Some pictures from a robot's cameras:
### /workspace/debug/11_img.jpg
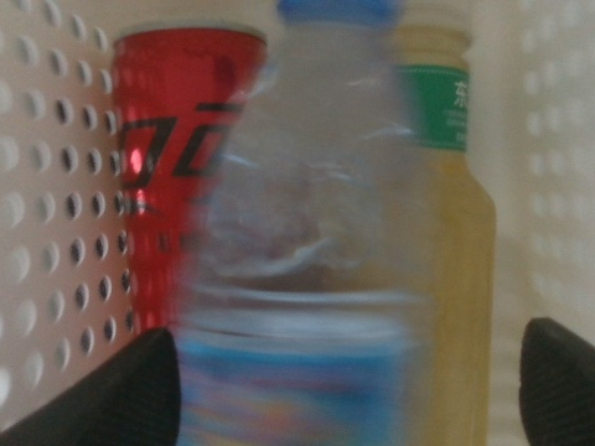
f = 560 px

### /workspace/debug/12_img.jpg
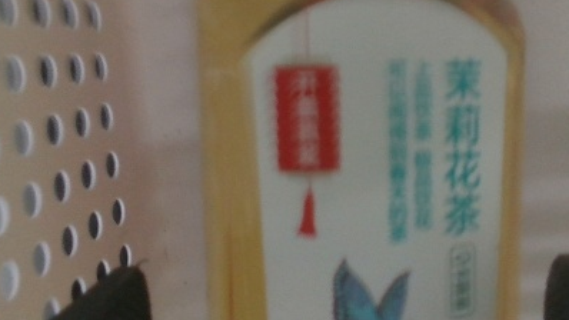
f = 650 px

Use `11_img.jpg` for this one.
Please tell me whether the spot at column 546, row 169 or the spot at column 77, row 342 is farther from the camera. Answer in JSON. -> {"answer": "spot at column 546, row 169"}
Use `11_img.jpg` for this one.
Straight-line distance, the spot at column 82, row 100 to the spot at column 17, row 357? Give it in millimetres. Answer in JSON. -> {"answer_mm": 87}
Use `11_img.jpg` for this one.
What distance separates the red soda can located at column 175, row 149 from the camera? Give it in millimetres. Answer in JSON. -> {"answer_mm": 206}
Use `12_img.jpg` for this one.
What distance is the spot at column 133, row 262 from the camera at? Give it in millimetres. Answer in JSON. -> {"answer_mm": 200}
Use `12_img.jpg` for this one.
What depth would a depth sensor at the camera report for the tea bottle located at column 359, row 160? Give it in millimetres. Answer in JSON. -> {"answer_mm": 139}
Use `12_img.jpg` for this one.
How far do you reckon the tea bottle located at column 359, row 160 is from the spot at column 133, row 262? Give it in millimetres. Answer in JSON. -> {"answer_mm": 92}
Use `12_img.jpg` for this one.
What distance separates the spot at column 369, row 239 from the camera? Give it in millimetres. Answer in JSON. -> {"answer_mm": 141}
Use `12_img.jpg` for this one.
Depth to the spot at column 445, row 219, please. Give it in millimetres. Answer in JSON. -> {"answer_mm": 140}
